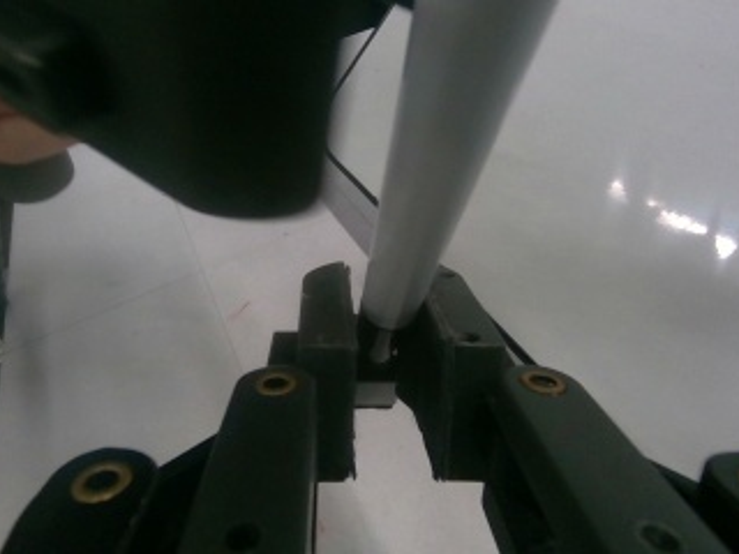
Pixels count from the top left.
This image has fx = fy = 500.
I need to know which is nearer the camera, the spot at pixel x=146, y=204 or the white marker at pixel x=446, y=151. The white marker at pixel x=446, y=151.
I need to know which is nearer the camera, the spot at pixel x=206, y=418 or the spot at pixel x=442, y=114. The spot at pixel x=442, y=114.
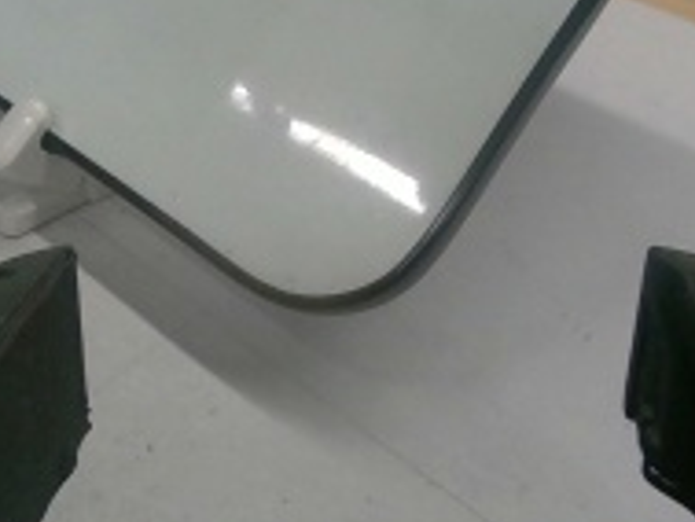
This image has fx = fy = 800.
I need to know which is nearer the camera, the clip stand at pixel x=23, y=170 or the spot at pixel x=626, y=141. The clip stand at pixel x=23, y=170.
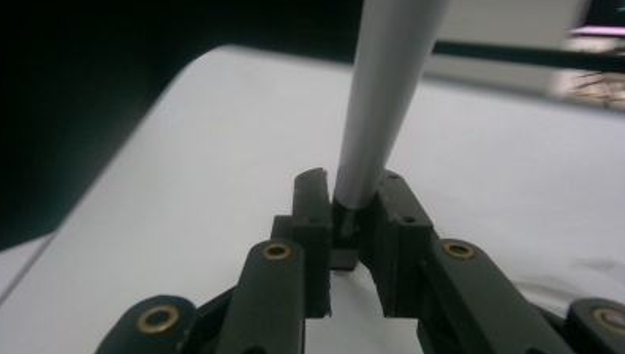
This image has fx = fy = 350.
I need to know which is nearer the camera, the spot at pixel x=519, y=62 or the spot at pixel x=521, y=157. The spot at pixel x=521, y=157.
